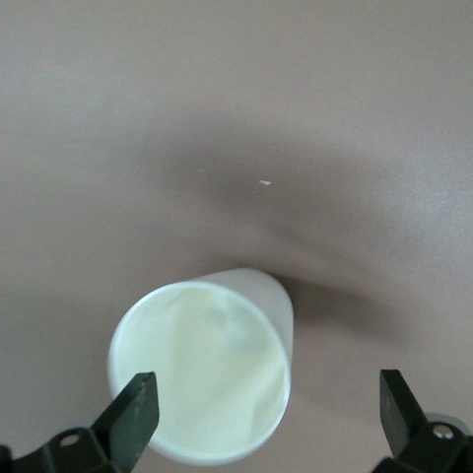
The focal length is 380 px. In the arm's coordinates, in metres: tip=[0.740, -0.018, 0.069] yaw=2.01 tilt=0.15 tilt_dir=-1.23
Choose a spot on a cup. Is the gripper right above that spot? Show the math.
Cup: at (218, 335)
Spot straight below the gripper: (289, 330)
Offset right in the picture: about -0.045 m
Offset up in the picture: about -0.006 m
Picture right, in the arm's axes = (cos(yaw), sin(yaw)) = (cos(2.01), sin(2.01)) = (-0.425, 0.905)
Picture up, in the arm's axes = (-sin(yaw), cos(yaw)) = (-0.905, -0.425)
Move = offset right * picture right + offset up * picture up = -0.045 * (-0.425, 0.905) + (-0.006) * (-0.905, -0.425) = (0.025, -0.038) m
Goal = tip + move = (0.740, -0.018) + (0.025, -0.038) = (0.765, -0.056) m
Length of the move = sqrt(0.025^2 + (-0.038)^2) = 0.045 m
Lined up (within 0.02 m)? 0.045 >= 0.02, so no
